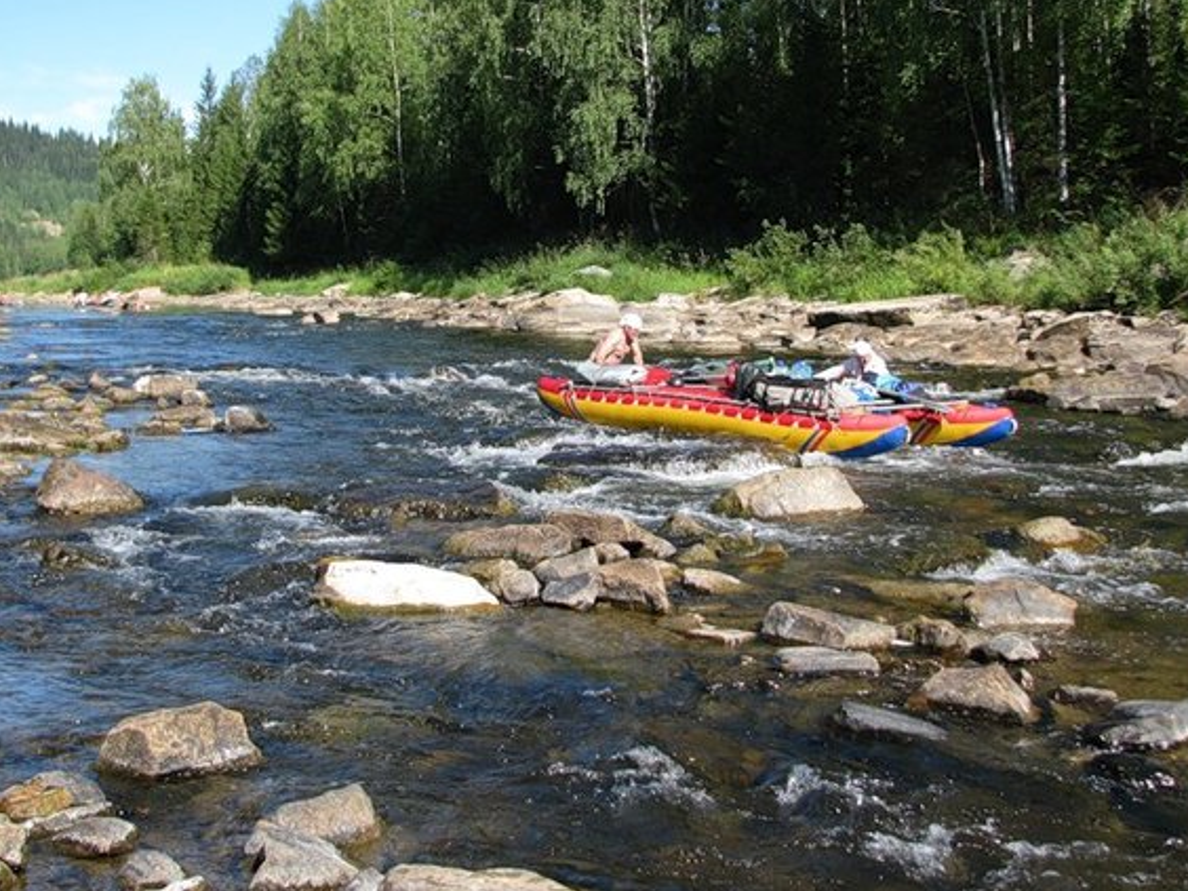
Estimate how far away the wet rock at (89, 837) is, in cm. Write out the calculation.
Endpoints: (51, 836), (138, 836)
True size ≈ 37.3 cm
Size in the image = 138 − 51 = 87 px
Focal length ≈ 1230 px
Depth = focal length × true size / size in the image = 1230 × 37.3 / 87 = 527.3 cm
